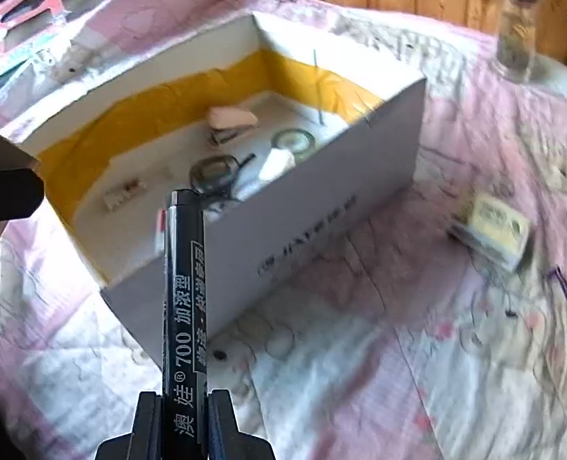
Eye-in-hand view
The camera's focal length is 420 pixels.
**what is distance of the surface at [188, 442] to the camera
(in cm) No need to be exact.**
I'd say 10 cm.

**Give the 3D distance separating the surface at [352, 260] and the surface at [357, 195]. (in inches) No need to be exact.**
Somewhere around 2 in.

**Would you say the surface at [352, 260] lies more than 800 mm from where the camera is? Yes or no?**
No.

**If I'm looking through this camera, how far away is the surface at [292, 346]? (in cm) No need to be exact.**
31 cm or so.

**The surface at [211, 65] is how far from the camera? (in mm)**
It's 440 mm away.

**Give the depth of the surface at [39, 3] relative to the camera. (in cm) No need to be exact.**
Somewhere near 70 cm.

